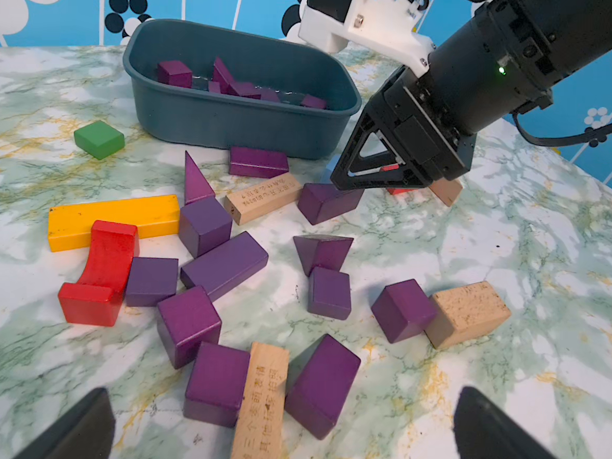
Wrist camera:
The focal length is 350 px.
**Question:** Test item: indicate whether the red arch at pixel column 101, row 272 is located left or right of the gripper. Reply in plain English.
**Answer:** The red arch at pixel column 101, row 272 is positioned to the gripper's left.

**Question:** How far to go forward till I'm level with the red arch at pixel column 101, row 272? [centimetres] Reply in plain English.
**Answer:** In the gripper's forward direction, the gap from the tips to the red arch at pixel column 101, row 272 measures 12.7 cm.

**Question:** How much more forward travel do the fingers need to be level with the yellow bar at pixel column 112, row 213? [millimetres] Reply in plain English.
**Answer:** The yellow bar at pixel column 112, row 213 lies ahead of the gripper tips, along the gripper axis, by 173 mm.

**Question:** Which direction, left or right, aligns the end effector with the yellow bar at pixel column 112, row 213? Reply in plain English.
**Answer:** Relative to the end effector, the yellow bar at pixel column 112, row 213 falls on the left.

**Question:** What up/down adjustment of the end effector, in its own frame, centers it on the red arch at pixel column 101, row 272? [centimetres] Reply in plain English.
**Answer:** The up/down move of the end effector in its own frame that lines it up with the red arch at pixel column 101, row 272 is 5.3 cm down.

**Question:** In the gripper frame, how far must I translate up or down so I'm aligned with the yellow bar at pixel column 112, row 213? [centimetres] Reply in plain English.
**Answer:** The TCP, moving up or down in the gripper's frame to center on the yellow bar at pixel column 112, row 213, needs to go 3.6 cm down.

